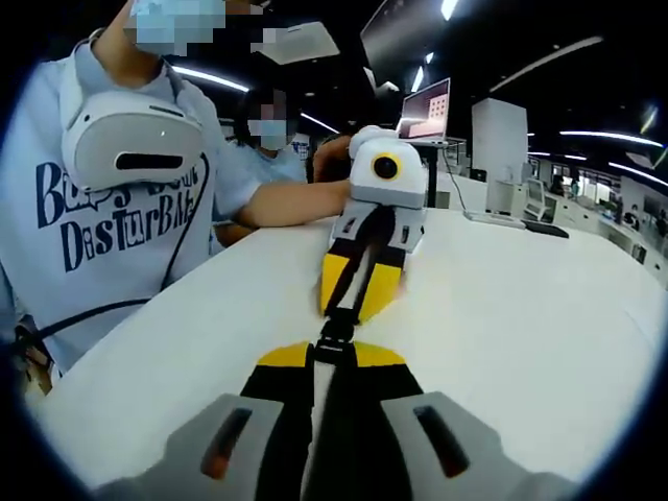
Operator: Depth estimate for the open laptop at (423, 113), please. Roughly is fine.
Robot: 67 cm
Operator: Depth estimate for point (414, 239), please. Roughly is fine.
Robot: 18 cm
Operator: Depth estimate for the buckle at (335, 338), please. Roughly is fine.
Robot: 13 cm
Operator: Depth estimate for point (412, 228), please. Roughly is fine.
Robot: 19 cm
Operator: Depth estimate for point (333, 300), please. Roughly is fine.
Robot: 16 cm
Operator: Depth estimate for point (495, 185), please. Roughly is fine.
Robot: 343 cm
